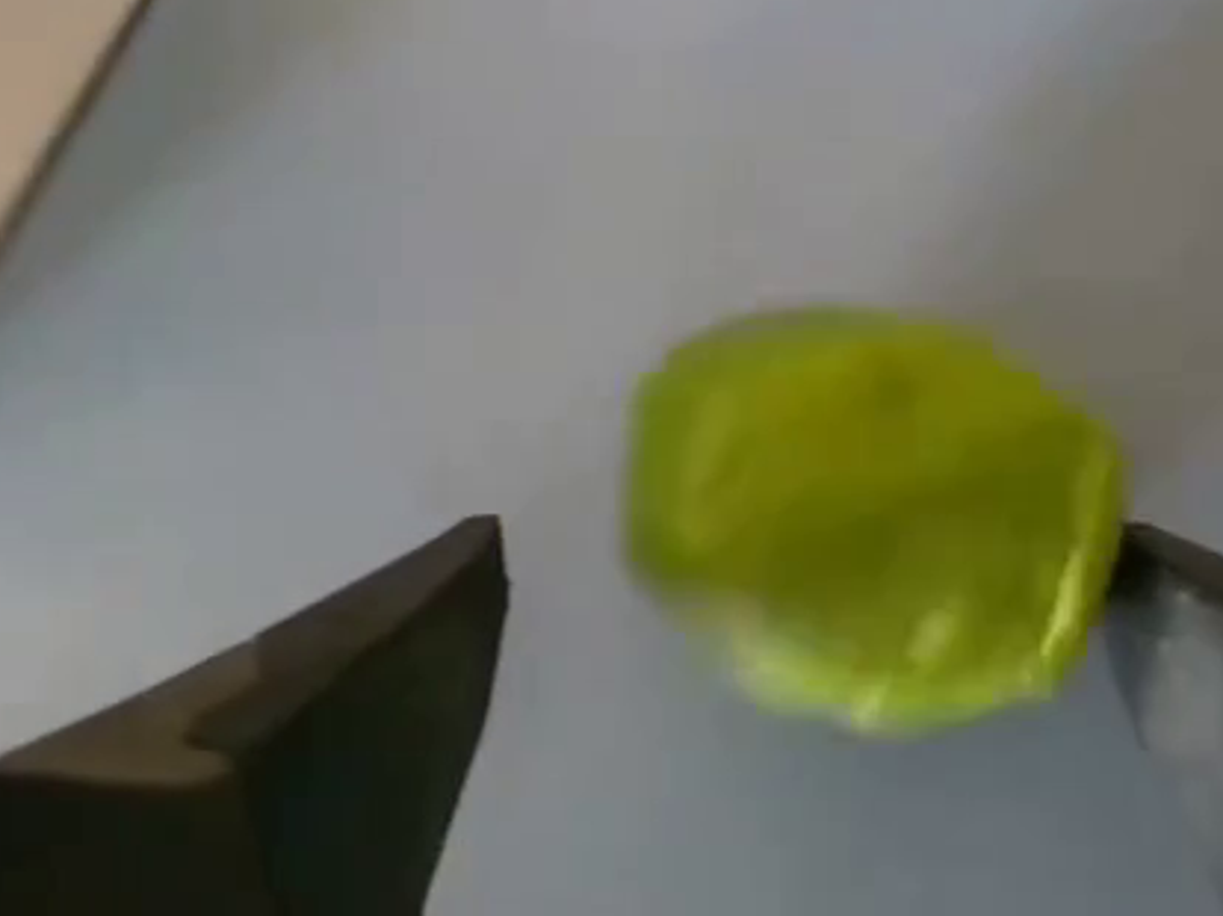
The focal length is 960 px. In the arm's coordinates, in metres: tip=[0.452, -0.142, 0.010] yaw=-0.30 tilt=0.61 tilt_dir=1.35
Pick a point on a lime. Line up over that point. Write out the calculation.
Lime: at (872, 518)
Spot straight below the gripper: (805, 561)
Error right in the picture ~ 0.006 m
Error up in the picture ~ 0.002 m
Picture right, in the arm's axes = (cos(yaw), sin(yaw)) = (cos(-0.30), sin(-0.30)) = (0.955, -0.296)
Picture up, in the arm's axes = (-sin(yaw), cos(yaw)) = (0.296, 0.955)
Move = error right * picture right + error up * picture up = 0.006 * (0.955, -0.296) + 0.002 * (0.296, 0.955) = (0.006, 0.000) m
Target = tip + move = (0.452, -0.142) + (0.006, 0.000) = (0.458, -0.142) m
Distance to move = sqrt(0.006**2 + 0.000**2) = 0.006 m
Lined up before moving (within 0.02 m)? 0.006 < 0.02, so yes
